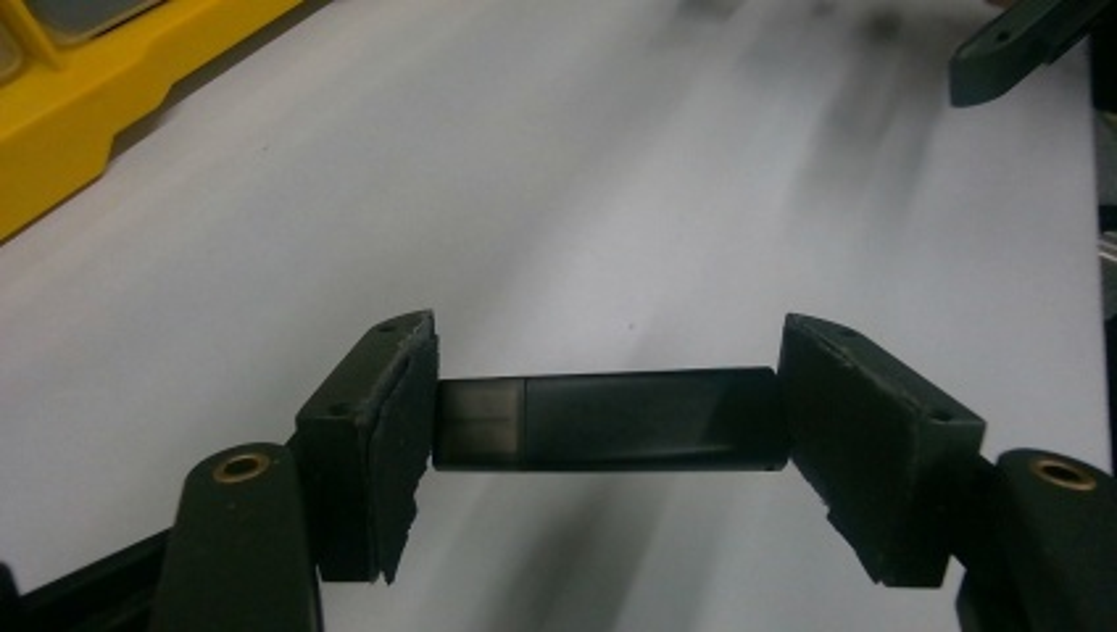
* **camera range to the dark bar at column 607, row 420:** 8.7 cm
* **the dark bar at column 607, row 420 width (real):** 1.4 cm
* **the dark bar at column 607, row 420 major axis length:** 5.5 cm
